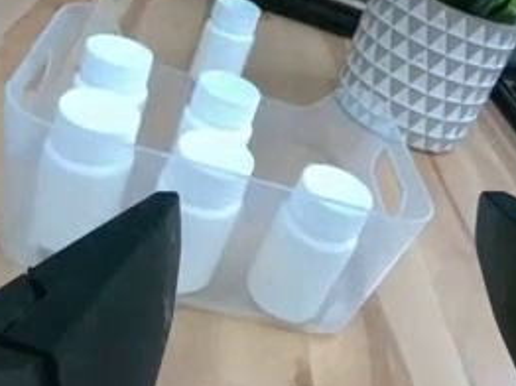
If this image were mirrored left-to-right, would the cap at (333,201) then be to the left or right of the potted plant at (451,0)? right
If both were the same real size, which would look smaller in the photo: the potted plant or the cap at (333,201)? the potted plant
Should I tell a person facing the camera to turn to their right from the cap at (333,201) to find the potted plant? no
If the cap at (333,201) and the potted plant swapped places, would the cap at (333,201) look smaller to the camera afterward? yes
If a printer prints this photo starting from its bottom edge, which of the cap at (333,201) or the potted plant gets printed first? the cap
